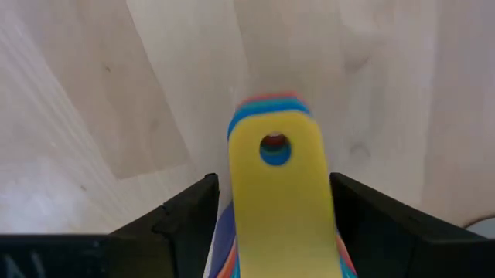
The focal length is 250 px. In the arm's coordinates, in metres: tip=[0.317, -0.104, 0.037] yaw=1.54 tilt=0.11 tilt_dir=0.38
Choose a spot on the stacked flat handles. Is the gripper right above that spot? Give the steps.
Stacked flat handles: pixel (282, 201)
Going straight down, the gripper lands at: (272, 183)
Offset right in the picture ≈ 0.000 m
Offset up in the picture ≈ 0.013 m, after correcting for the viewing angle (in raw pixels, the point is below the landing spot)
Picture right, in the arm's axes = (cos(yaw), sin(yaw)) = (cos(1.54), sin(1.54)) = (0.031, 1.000)
Picture up, in the arm's axes = (-sin(yaw), cos(yaw)) = (-1.000, 0.031)
Move = offset right · picture right + offset up · picture up = 0.000 · (0.031, 1.000) + 0.013 · (-1.000, 0.031) = (-0.013, 0.000) m
Goal = tip + move = (0.317, -0.104) + (-0.013, 0.000) = (0.304, -0.104) m
Length of the move = √((-0.013)² + 0.000²) = 0.013 m
Lined up (within 0.02 m)? 0.013 < 0.02, so yes
